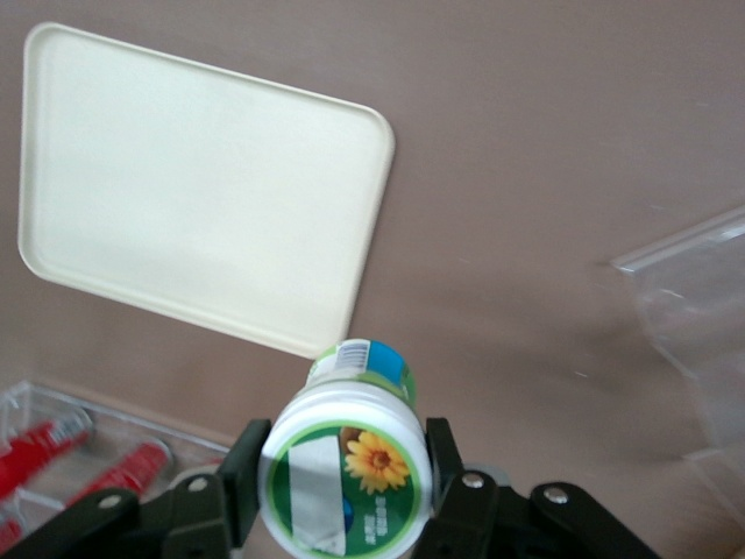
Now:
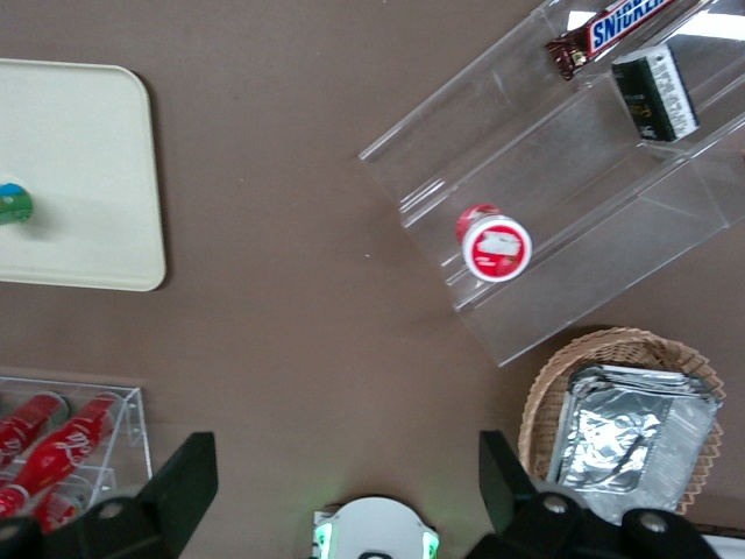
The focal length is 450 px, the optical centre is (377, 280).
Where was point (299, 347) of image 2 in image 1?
[466, 456]
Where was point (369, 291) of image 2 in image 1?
[571, 414]
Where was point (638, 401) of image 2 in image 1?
out of view
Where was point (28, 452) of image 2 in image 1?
hidden
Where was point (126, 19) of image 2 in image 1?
[393, 59]
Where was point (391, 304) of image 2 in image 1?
[592, 433]
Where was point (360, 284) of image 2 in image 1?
[563, 404]
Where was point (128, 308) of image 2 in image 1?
[280, 369]
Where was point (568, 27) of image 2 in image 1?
out of view
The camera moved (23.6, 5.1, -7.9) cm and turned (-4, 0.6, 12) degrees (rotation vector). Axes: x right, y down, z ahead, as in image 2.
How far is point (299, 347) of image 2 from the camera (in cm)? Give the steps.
In image 1: (466, 456)
Lens distortion: small
Corrected for the turn = (466, 456) rotated by (4, -0.6, -12) degrees = (490, 399)
Parallax in x = 490 - 299 = 191 px
Pixels from centre = 490 - 377 = 113 px
Depth = (focal length × move right - pixels from centre × move ahead) / parallax = (450 × 23.6 - 113 × (-7.9)) / 191 = (10620 - (-892.7)) / 191 = 11512.7 / 191 = 60.3 cm
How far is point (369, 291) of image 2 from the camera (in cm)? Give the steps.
In image 1: (571, 414)
Lens distortion: small
Corrected for the turn = (571, 414) rotated by (4, -0.6, -12) degrees = (583, 339)
Parallax in x = 583 - 369 = 214 px
Pixels from centre = 583 - 377 = 206 px
Depth = (focal length × move right - pixels from centre × move ahead) / parallax = (450 × 23.6 - 206 × (-7.9)) / 214 = (10620 - (-1627.4)) / 214 = 12247.4 / 214 = 57.2 cm
